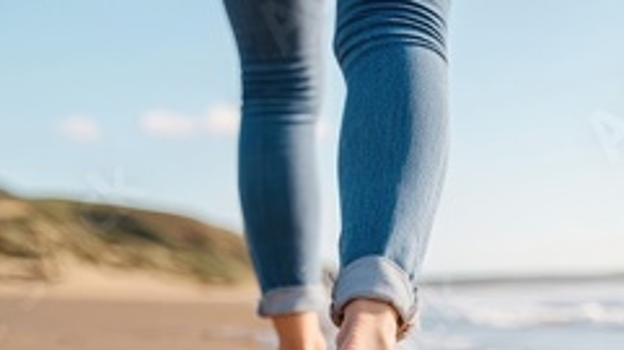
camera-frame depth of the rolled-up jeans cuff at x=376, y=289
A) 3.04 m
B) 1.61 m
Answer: B
